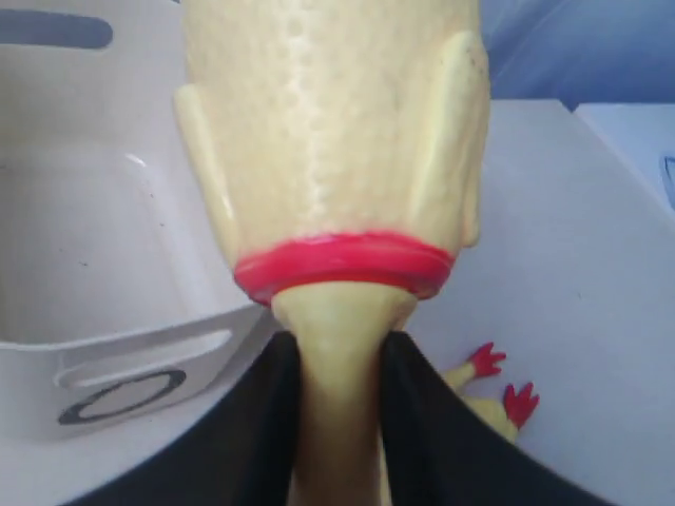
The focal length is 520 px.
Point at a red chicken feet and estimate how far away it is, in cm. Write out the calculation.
Position in the image: (519, 405)
Edges: (520, 391), (522, 426)
Apparent size = sqrt((522 - 520)**2 + (426 - 391)**2) = 35 px
Real size ~ 3.0 cm
Depth = focal length * real size / apparent size = 520 * 3.0 / 35 = 44.6 cm
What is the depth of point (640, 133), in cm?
91.0
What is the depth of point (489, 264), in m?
0.56
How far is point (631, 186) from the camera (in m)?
0.81
